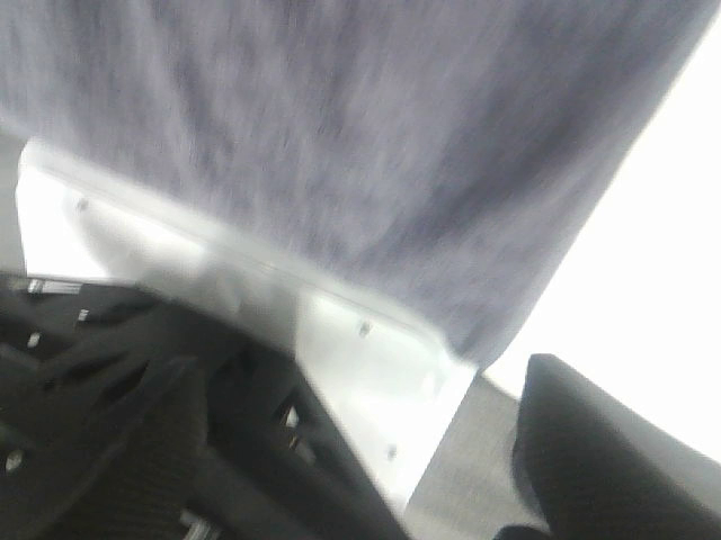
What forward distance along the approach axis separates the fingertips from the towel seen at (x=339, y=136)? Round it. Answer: Approximately 10 cm
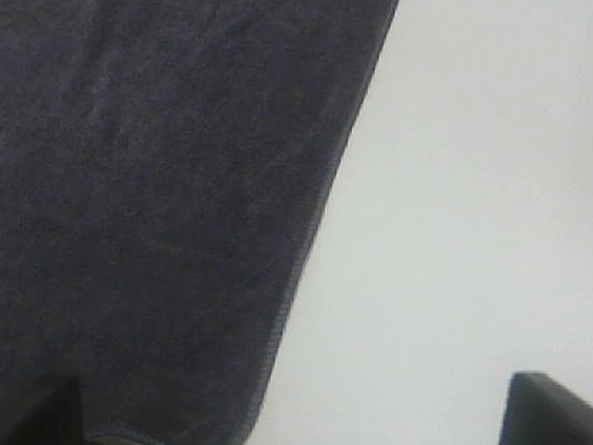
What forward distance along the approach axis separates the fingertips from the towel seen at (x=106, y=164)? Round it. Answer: Approximately 31 cm
